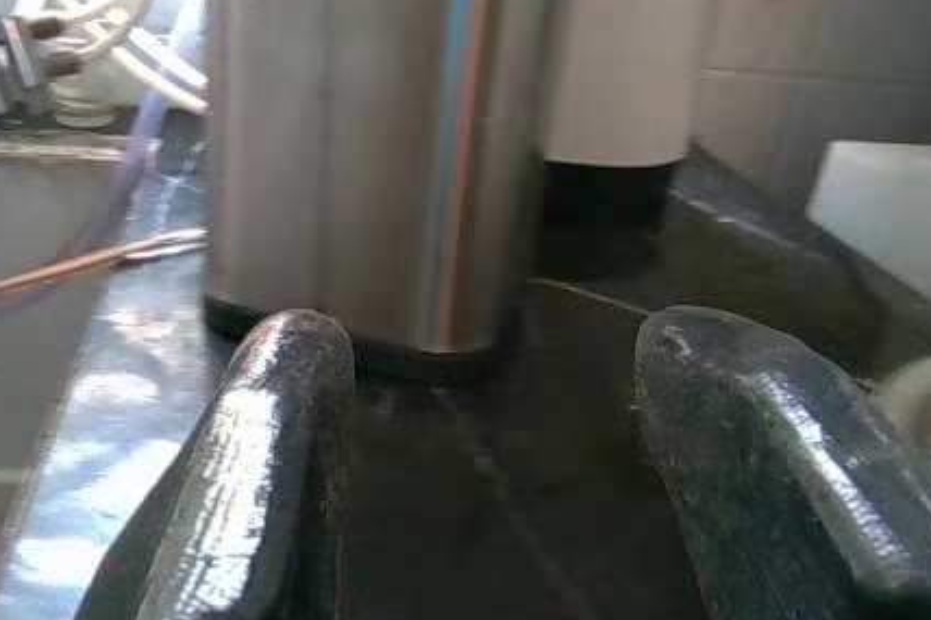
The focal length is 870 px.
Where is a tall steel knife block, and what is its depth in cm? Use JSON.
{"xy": [362, 51], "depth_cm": 25.8}
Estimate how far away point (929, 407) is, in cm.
21.3
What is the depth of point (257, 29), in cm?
26.5
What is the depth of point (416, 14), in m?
0.25
